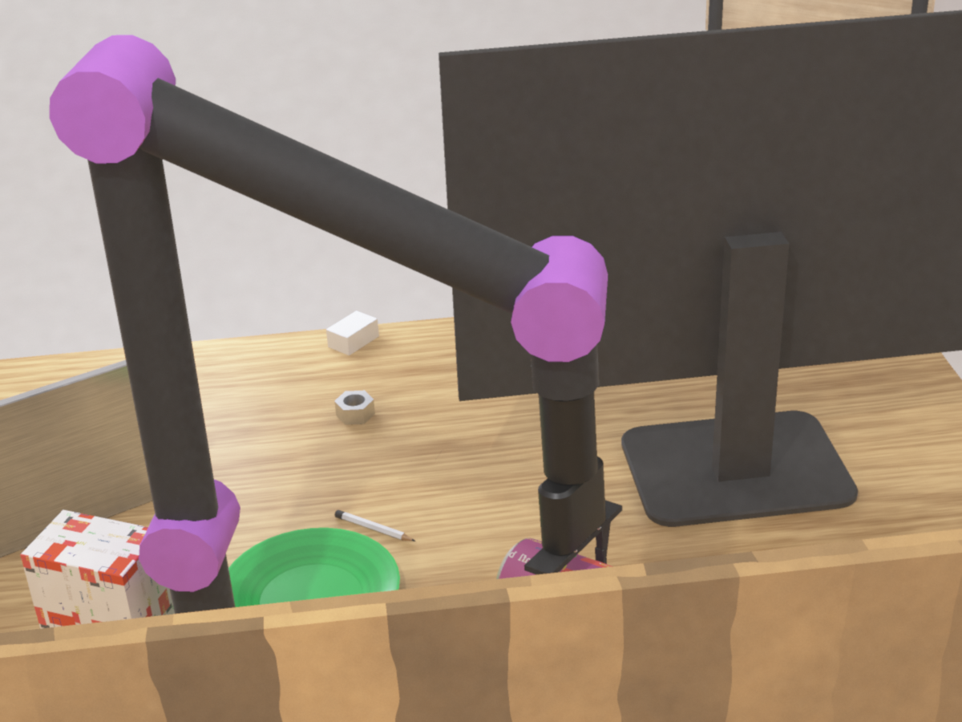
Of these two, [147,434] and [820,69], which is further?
[820,69]

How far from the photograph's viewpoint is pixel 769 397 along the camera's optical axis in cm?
143.0

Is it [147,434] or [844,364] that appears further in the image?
[844,364]

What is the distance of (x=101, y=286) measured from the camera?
3.21 meters

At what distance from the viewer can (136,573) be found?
1.17m

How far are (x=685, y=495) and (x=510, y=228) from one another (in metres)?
0.34

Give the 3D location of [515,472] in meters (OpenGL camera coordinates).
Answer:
(0.036, -0.119, -1.522)

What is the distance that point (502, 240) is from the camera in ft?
3.25

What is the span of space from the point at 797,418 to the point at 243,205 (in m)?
2.22

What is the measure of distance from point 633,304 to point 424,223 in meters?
0.45

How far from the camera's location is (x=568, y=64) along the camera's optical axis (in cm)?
124.9

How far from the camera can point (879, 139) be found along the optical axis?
1.32 m

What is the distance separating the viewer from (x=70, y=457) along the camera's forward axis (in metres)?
1.40

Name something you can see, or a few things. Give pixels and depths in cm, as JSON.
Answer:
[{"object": "nut", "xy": [354, 407], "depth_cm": 160.4}, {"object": "pencil", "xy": [372, 525], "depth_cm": 144.4}]

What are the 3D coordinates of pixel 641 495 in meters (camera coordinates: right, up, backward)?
(0.165, -0.138, -1.466)

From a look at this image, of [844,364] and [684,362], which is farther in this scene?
[844,364]

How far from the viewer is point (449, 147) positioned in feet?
4.19

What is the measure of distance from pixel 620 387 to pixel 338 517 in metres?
0.38
